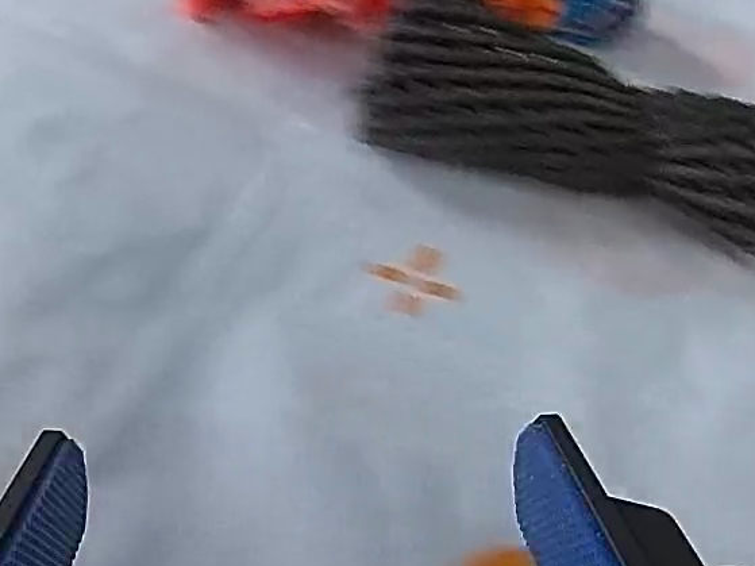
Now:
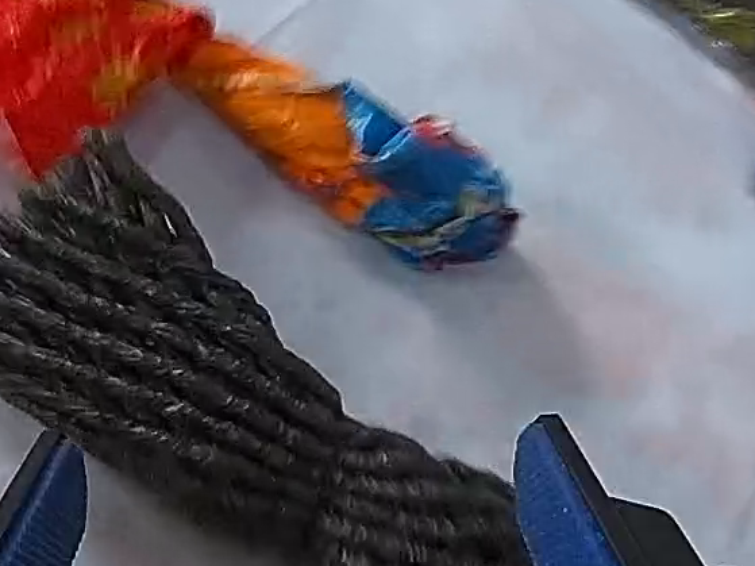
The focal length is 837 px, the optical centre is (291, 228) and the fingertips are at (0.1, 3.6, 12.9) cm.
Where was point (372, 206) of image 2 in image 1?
[556, 8]
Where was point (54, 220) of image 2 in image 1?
[421, 26]
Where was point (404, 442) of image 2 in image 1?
[685, 94]
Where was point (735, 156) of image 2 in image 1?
out of view
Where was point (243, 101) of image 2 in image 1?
out of view
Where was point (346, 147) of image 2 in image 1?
out of view
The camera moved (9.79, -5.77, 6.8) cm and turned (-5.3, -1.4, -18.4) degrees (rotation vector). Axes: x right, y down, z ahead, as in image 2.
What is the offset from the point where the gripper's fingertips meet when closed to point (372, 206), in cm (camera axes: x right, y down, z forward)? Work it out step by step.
In image 1: (556, 8)
Lens distortion: too large to triangulate
Depth by eye ~ 18.2 cm
Right of the camera = (x - centre x) * depth / focal length = (372 - 291) * 18.2 / 837 = 1.8 cm
Down from the camera = (y - centre y) * depth / focal length = (206 - 228) * 18.2 / 837 = -0.5 cm
From the fingertips = (right, down, depth) - fingertips = (1.8, -0.5, 18.2) - (0.1, 3.6, 12.9) = (1.7, -4.1, 5.3) cm
If I closed now, would that point be between the fingertips? no
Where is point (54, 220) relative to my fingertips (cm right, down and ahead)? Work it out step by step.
In image 1: (421, 26)
Lens distortion: small
Without the rotation = (421, 26) rotated by (5.3, 1.4, 18.4) degrees = (517, -1)
Parallax in x = 517 - 54 = 463 px
Pixels from centre = 517 - 291 = 226 px
Depth = (focal length * move right - pixels from centre * move ahead) / parallax = (837 * 9.79 - 226 * 6.8) / 463 = (8194.23 - 1536.8) / 463 = 6657.43 / 463 = 14.4 cm
Right of the camera = (x - centre x) * depth / focal length = (54 - 291) * 14.4 / 837 = -4.1 cm
Down from the camera = (y - centre y) * depth / focal length = (220 - 228) * 14.4 / 837 = -0.1 cm
From the fingertips = (right, down, depth) - fingertips = (-4.1, -0.1, 14.4) - (0.1, 3.6, 12.9) = (-4.2, -3.7, 1.5) cm
If I closed now, would that point be between the fingertips? no
